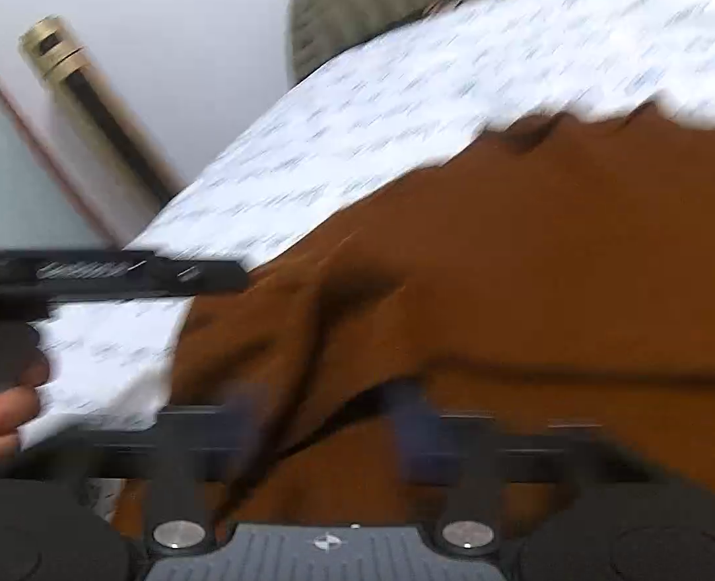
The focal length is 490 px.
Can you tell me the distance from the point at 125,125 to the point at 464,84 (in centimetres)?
91.4

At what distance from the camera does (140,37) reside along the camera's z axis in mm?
1148

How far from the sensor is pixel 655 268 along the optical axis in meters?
0.200

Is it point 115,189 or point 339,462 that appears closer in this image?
point 339,462

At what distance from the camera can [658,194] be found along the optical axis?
0.770ft

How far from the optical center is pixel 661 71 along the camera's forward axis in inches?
12.89

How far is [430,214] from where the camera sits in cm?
33.7

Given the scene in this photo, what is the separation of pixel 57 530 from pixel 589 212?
0.277 meters

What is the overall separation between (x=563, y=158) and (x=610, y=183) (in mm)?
45

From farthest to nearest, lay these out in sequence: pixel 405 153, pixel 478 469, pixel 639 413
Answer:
1. pixel 405 153
2. pixel 639 413
3. pixel 478 469

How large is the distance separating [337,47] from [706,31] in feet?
3.494

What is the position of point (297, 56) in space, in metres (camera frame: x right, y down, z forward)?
(-0.157, -0.638, 1.227)

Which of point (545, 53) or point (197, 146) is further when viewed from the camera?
point (197, 146)

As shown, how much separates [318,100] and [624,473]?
2.293 feet

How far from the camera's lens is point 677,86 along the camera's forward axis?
0.301 metres

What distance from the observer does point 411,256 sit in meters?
0.305

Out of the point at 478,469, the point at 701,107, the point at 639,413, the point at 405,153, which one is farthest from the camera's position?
the point at 405,153

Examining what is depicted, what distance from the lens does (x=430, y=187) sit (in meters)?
0.364

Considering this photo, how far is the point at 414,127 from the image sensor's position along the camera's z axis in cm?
47.4

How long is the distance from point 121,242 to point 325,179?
118.9 centimetres

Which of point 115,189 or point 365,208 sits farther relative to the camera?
point 115,189

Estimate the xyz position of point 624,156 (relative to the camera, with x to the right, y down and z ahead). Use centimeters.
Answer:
(17.2, -8.4, 27.3)

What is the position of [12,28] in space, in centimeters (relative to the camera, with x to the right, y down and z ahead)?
(-100.8, -77.5, 102.7)
